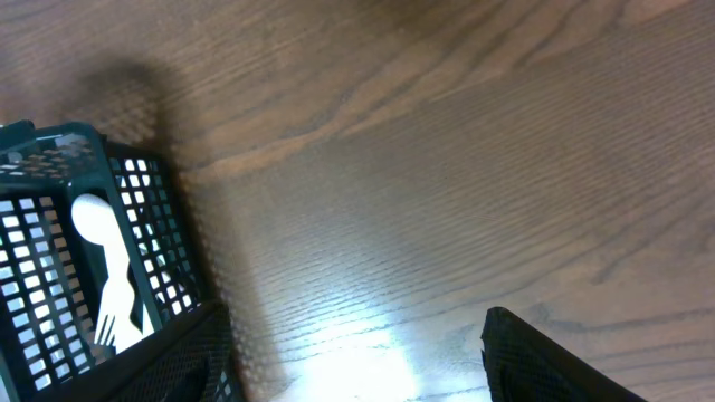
<question>Would the black basket at 60,161 remain out ahead of the end effector after it moves 10 centimeters forward? Answer yes or no.</question>
<answer>yes</answer>
<question>How far is the black basket at 60,161 displaced sideways from the gripper fingers? Reply in plain English.</question>
<answer>Something like 22.5 centimeters left.</answer>
